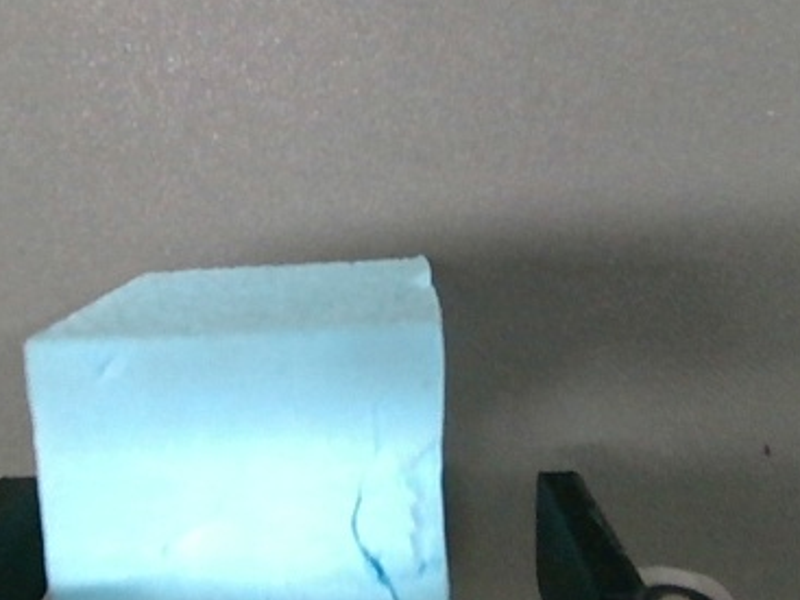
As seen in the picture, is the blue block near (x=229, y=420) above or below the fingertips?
above
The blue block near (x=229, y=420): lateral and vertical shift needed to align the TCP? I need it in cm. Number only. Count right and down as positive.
[-0.5, -4.0]
